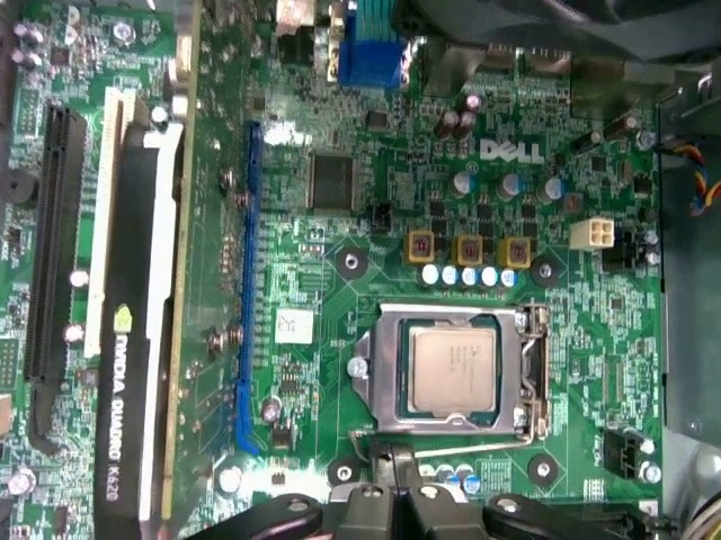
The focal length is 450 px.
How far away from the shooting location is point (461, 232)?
0.169m

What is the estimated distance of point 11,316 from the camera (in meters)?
0.148

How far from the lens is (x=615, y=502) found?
0.169 meters

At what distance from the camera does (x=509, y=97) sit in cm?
17.6

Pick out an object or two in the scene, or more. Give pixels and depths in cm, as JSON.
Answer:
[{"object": "graphics card", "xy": [140, 371], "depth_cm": 8.6}, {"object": "cpu", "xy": [453, 371], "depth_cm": 16.0}, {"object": "motherboard", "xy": [338, 270], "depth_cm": 16.3}]

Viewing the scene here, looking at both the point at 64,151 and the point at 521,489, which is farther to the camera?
the point at 521,489

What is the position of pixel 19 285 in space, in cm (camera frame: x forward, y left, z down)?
(14.9, 11.5, 0.3)

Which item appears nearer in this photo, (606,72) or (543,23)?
(543,23)

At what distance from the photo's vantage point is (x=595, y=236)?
165mm

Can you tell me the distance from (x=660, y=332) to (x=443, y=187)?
106mm

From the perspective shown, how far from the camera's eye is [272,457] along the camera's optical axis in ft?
0.510

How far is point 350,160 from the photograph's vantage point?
0.545 feet

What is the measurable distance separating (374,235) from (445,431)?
75 mm

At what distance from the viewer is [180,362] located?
0.281ft

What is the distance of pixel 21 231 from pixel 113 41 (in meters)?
0.075

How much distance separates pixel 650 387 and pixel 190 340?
174 mm

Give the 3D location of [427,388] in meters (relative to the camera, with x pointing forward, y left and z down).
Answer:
(0.158, -0.024, 0.040)
